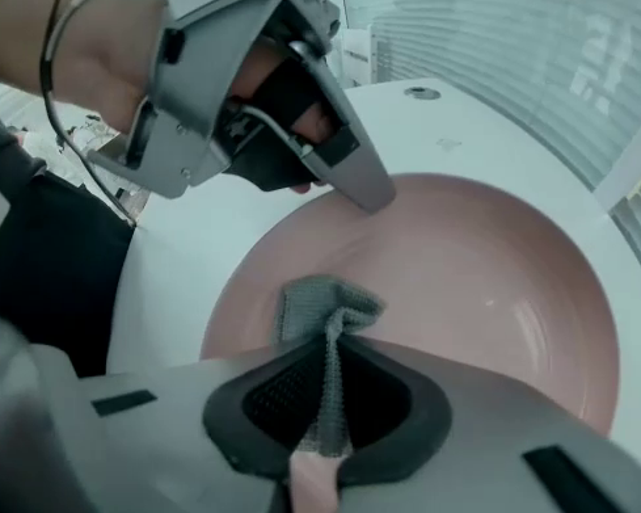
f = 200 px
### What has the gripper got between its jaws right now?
It is pinching a piece of grey textured cloth.

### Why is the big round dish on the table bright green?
The big round dish is actually pink, not green.

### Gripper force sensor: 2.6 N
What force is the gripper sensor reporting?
The gripper force sensor reports 2.6 N.

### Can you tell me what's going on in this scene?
A gripper with dark padded jaws is working over a large round dish on a white table. A person's hand is strapped into another grey device at the upper left, and there are window blinds in the background.

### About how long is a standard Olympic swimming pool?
A standard Olympic swimming pool is 50 metres long.

### Estimate depth: the small grey cloth @ <319, 306>. [cm]
Roughly 11.6 cm.

